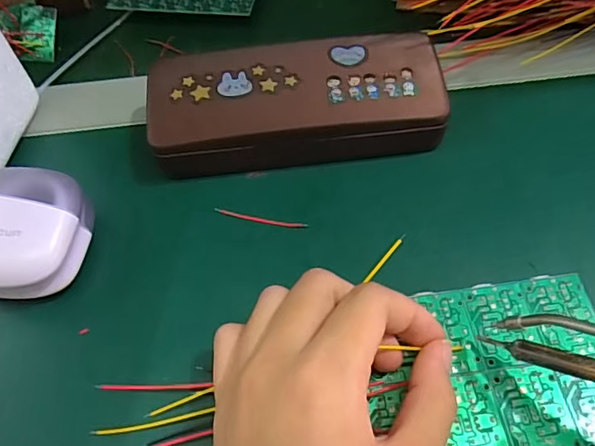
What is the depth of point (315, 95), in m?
0.251
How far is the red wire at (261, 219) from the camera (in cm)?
25.5
